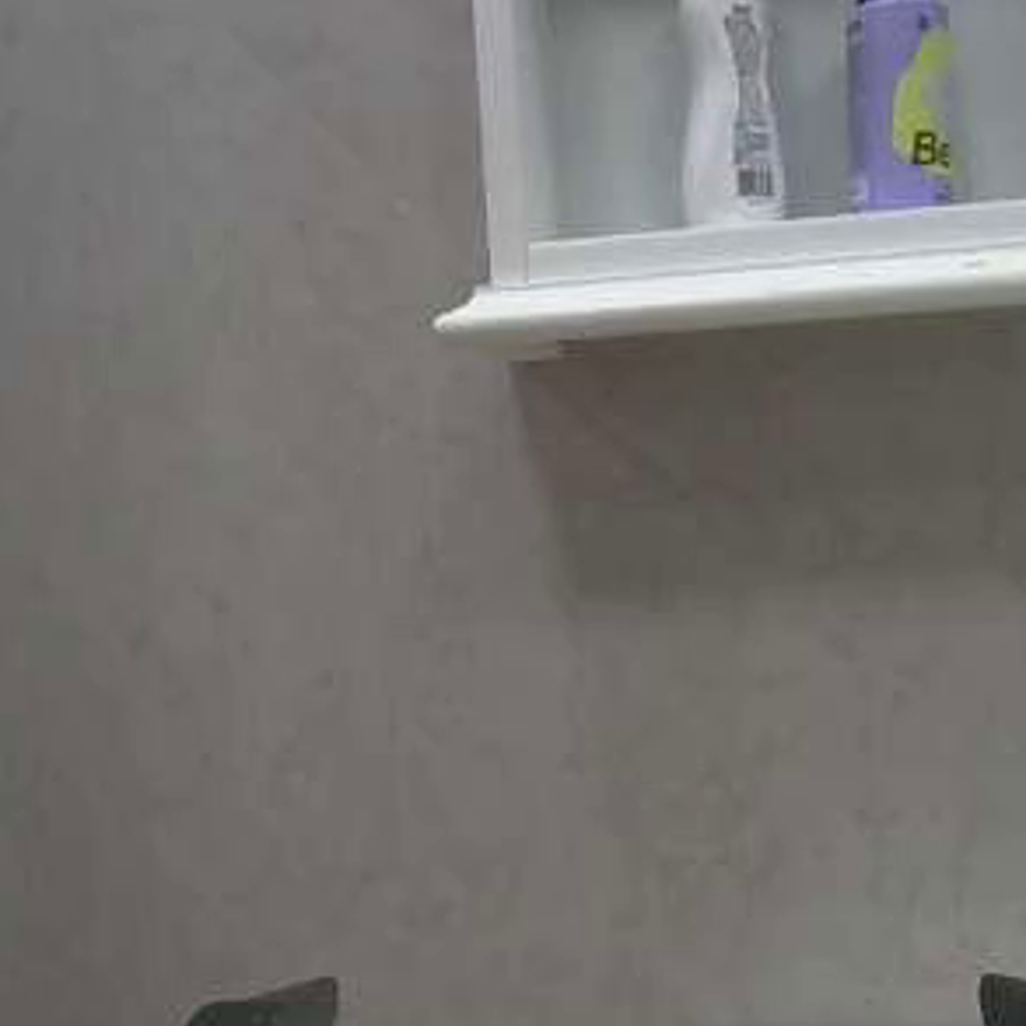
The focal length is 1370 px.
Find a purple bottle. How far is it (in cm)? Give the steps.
Location: (901, 29)
Edge pixels: (852, 71), (951, 68)
Span in the image = sqrt((951 - 852)**2 + (71 - 68)**2) = 99 px
Actual span ~ 4.1 cm
Depth = focal length * actual span / span in the image = 1370 * 4.1 / 99 = 56.7 cm
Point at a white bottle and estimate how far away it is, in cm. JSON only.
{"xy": [737, 176], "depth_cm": 59.8}
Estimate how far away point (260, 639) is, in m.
0.749
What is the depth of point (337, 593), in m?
0.737
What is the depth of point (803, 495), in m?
0.682
